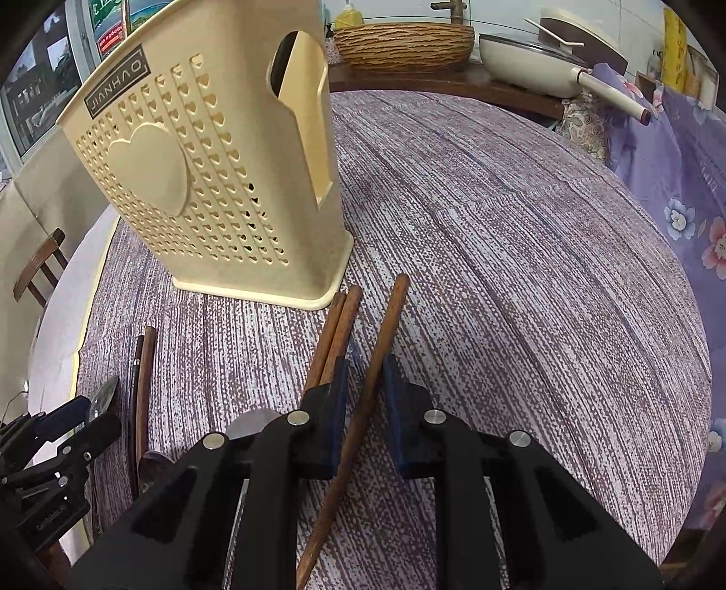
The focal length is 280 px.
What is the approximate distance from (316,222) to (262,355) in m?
0.074

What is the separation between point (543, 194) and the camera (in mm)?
195

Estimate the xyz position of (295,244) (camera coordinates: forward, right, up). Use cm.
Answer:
(11.5, -2.9, 2.0)

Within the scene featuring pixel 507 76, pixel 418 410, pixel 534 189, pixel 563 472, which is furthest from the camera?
pixel 507 76

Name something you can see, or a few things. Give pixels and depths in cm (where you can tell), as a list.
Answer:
- cream perforated utensil holder (204, 181): 8.8 cm
- brown chopstick (392, 312): 14.3 cm
- wicker basket (403, 43)

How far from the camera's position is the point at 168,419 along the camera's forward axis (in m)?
0.117

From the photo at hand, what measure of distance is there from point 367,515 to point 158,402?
13.1 cm

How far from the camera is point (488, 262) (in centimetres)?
15.8

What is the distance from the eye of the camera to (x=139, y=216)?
0.113 m

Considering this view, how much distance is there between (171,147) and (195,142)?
1.2 cm

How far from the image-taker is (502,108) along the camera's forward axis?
0.463m

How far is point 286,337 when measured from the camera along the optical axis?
0.470 feet

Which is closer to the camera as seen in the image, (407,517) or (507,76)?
(407,517)

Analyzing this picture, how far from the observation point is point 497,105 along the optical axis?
1.496ft

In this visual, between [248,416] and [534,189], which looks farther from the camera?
[534,189]

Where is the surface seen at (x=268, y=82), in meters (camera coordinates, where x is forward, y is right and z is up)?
(0.060, -0.028, 0.061)

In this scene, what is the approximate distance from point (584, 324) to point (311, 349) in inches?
6.17

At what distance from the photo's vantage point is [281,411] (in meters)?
0.120
